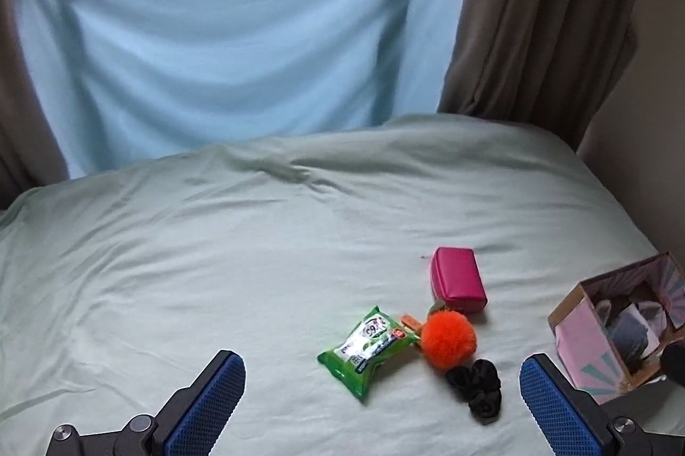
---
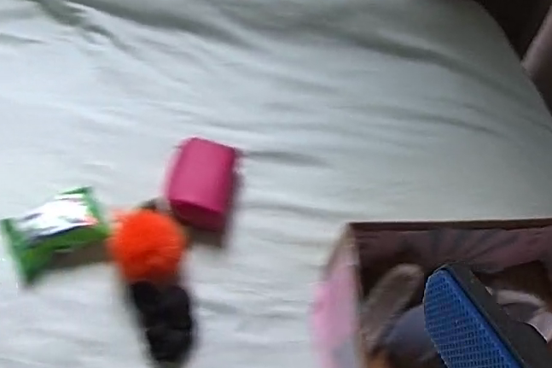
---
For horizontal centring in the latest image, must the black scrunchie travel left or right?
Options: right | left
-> right
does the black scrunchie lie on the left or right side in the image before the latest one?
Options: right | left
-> right
